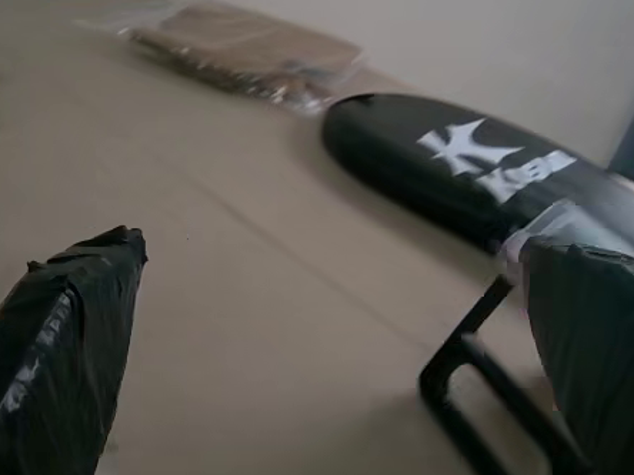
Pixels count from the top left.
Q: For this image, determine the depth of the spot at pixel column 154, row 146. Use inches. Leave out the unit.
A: 16.2
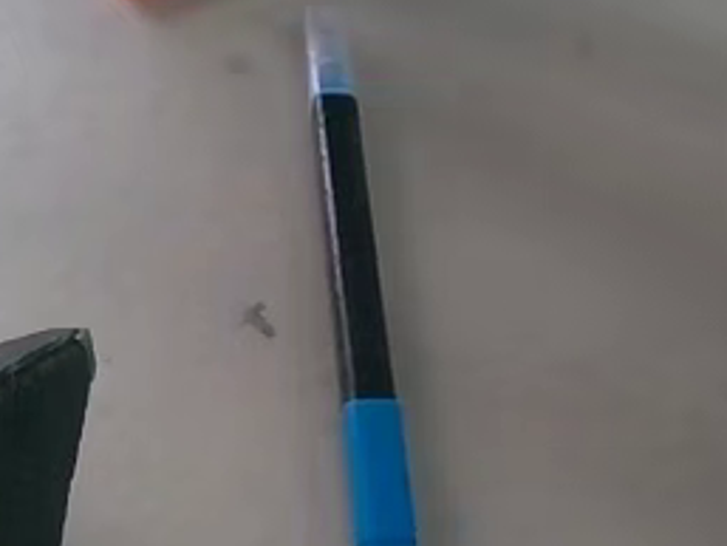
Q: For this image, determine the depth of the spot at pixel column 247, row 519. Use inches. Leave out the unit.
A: 6.8
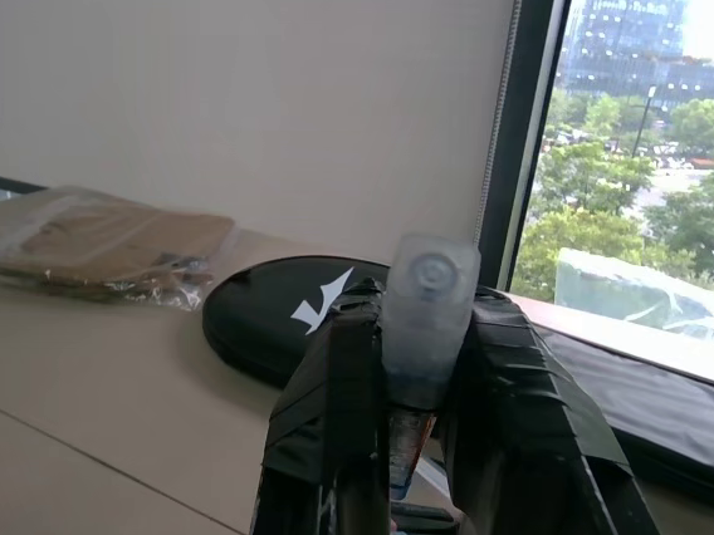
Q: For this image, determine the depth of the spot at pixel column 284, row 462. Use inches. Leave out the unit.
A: 2.3
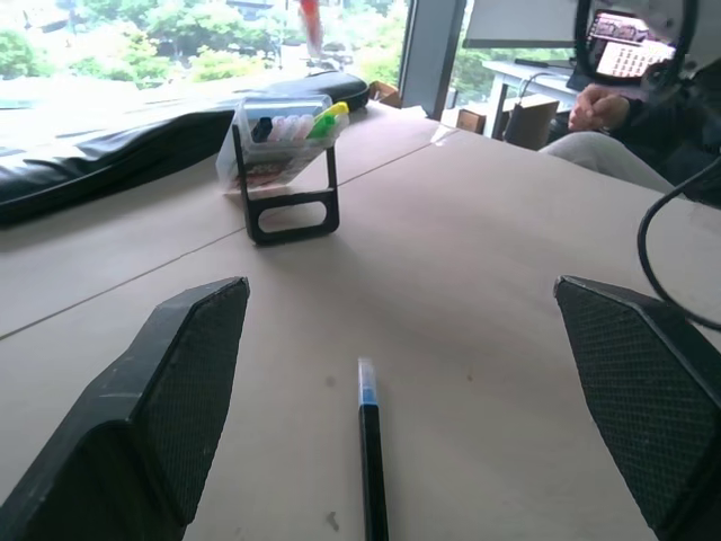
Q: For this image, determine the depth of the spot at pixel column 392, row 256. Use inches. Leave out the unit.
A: 13.8
